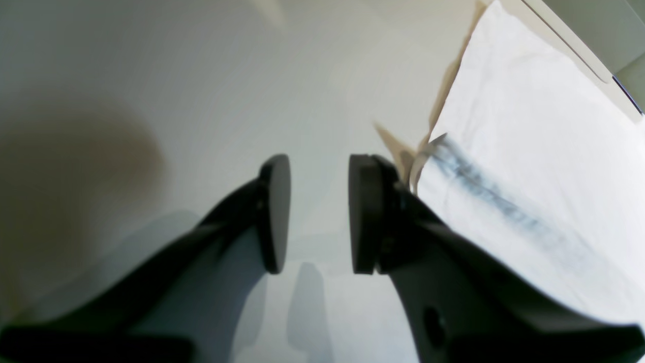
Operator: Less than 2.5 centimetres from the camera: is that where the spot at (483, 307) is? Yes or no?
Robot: no
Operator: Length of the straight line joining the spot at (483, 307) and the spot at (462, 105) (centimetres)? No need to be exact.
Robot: 28 centimetres
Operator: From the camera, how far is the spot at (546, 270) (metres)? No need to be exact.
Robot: 0.23 metres
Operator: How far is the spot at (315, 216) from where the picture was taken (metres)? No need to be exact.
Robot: 0.19 metres
